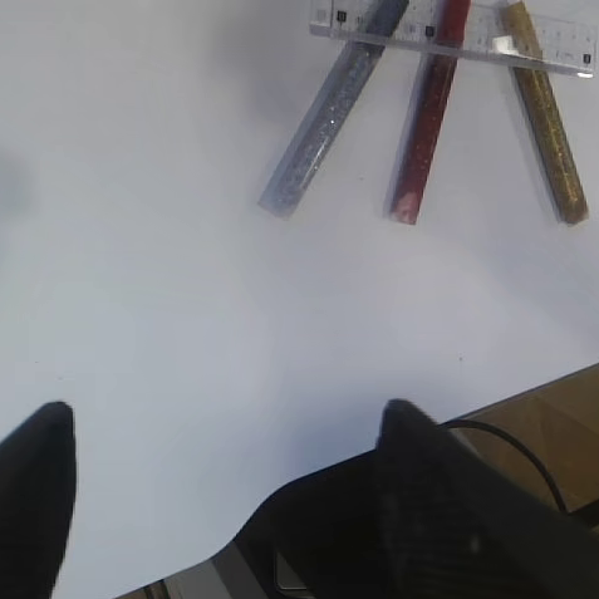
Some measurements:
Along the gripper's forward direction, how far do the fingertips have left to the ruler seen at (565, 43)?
10.8 in
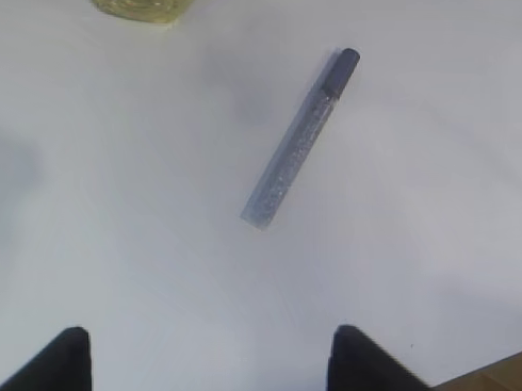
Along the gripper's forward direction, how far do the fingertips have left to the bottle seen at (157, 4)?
9.4 in
